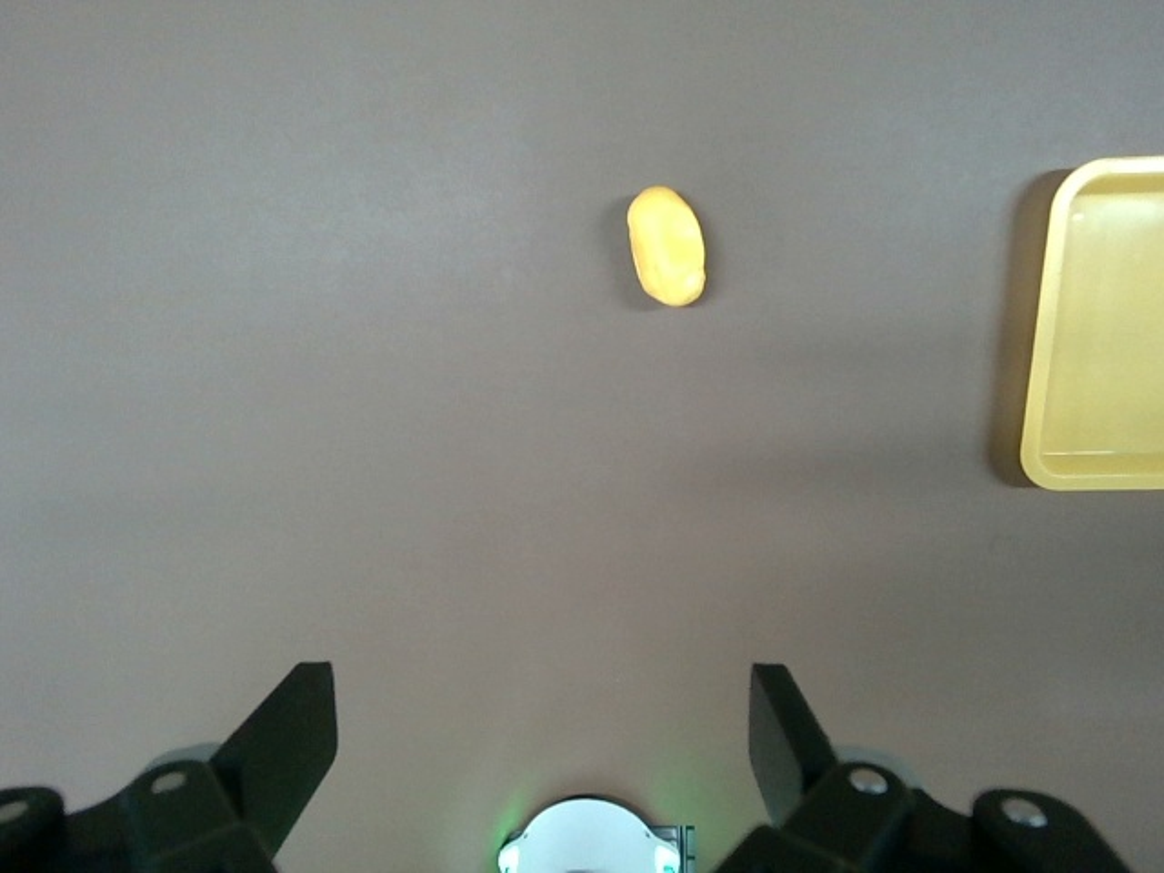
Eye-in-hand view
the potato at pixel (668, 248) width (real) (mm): 59
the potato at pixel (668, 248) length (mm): 91
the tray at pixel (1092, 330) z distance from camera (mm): 574
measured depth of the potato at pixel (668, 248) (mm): 535
